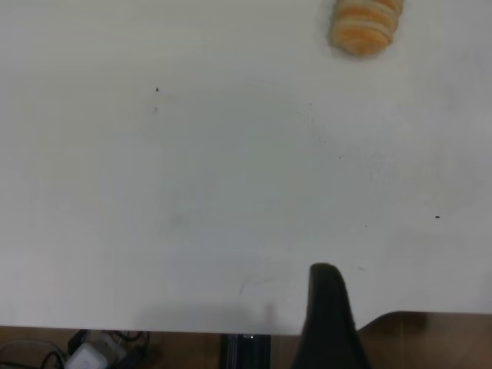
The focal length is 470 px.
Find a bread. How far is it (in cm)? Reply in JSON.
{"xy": [365, 24], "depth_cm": 45.9}
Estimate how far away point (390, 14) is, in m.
0.464
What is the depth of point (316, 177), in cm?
45.7
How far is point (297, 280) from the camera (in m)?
0.433
